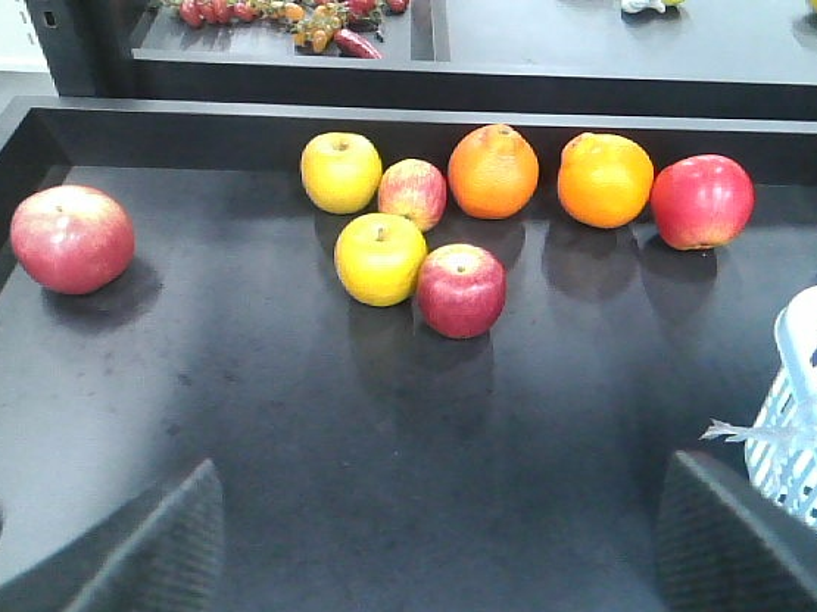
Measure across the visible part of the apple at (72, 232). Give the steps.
Real size ~ 9.0 cm
Opposite edges: (72, 186), (72, 293)
Size in the image = 293 - 186 = 107 px
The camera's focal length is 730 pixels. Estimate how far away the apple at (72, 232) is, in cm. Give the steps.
Distance = focal length * real size / size in the image = 730 * 9.0 / 107 = 61.4 cm
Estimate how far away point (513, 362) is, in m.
0.621
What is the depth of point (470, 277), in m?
0.598
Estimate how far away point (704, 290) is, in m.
0.697
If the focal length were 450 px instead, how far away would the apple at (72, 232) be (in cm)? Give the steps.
Distance = focal length * real size / size in the image = 450 * 9.0 / 107 = 37.9 cm
